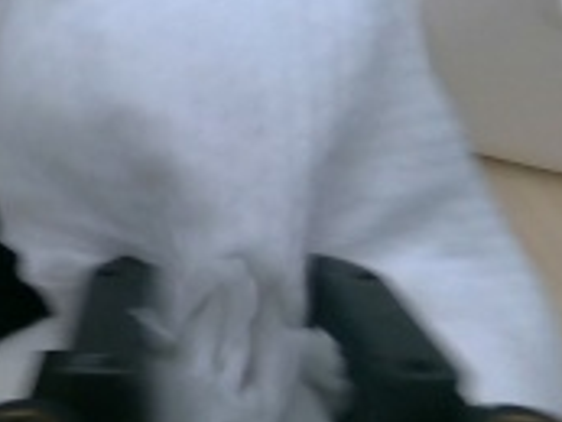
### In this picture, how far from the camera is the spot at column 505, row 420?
7.3 centimeters

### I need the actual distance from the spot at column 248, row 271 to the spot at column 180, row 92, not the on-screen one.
2.6 centimeters

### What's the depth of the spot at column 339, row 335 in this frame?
9.0 centimeters

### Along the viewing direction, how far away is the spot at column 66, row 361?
7.4 centimeters

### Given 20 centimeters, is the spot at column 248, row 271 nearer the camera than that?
yep

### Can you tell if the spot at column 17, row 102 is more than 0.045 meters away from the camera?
yep

